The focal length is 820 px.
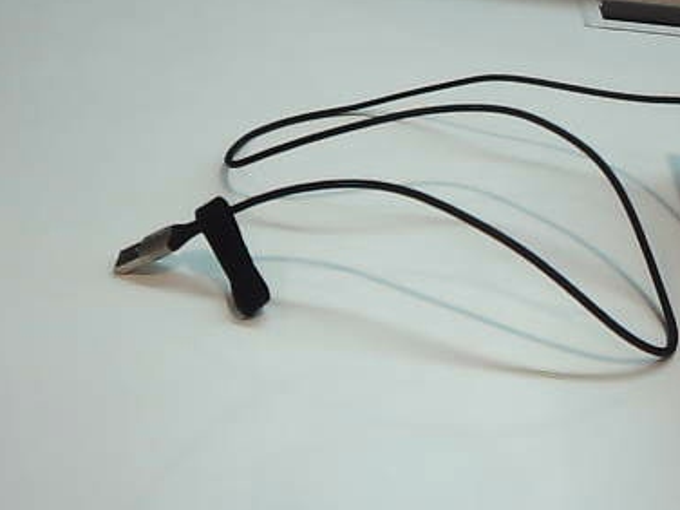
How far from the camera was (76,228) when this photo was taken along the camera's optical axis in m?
0.369

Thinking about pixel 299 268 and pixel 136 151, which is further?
pixel 136 151

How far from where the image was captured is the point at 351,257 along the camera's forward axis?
0.361 meters

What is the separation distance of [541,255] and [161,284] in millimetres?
167

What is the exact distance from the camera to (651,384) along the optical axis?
0.996ft

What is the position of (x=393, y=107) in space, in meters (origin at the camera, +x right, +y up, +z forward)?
(0.032, 0.087, 0.483)

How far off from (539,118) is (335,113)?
119 mm

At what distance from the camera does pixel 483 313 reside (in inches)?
13.10

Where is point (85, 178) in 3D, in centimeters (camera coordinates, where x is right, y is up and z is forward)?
(-12.2, 3.7, 40.3)

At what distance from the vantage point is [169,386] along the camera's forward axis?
0.294 m

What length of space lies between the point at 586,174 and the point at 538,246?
0.258 ft

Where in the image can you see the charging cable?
(500,236)

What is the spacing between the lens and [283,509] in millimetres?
254

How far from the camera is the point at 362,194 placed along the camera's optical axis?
403 mm

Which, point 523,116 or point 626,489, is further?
point 523,116

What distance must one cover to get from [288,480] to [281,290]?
96mm

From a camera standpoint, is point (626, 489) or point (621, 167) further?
point (621, 167)

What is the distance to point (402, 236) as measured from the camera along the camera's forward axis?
37.5 cm
